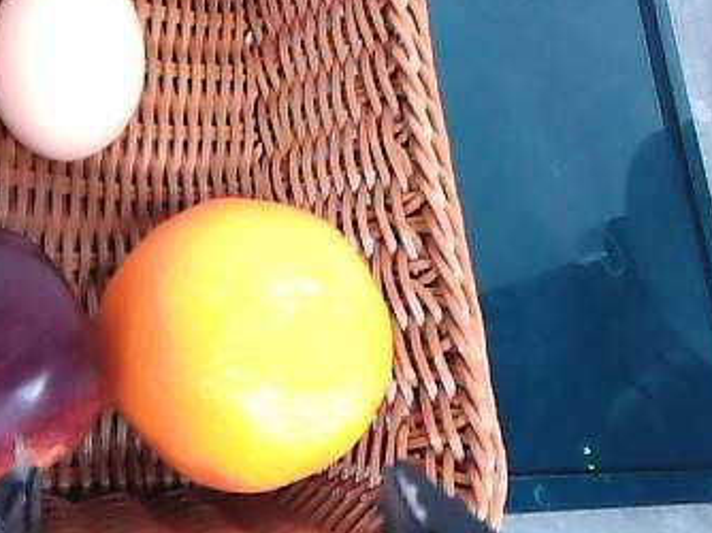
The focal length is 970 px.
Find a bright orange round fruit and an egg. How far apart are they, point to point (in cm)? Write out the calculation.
Bright orange round fruit: pixel (246, 316), depth: about 23.3 cm
Egg: pixel (67, 37), depth: about 26.4 cm
Offset across the image: about 8.8 cm
Depth offset = 26.4 - 23.3 = 3.1 cm
Total distance = sqrt(offset across the image^2 + depth offset^2) = sqrt(8.8^2 + 3.1^2) = 9.3 cm
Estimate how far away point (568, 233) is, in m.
0.388
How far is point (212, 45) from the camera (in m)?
0.331
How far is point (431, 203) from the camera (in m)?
0.280
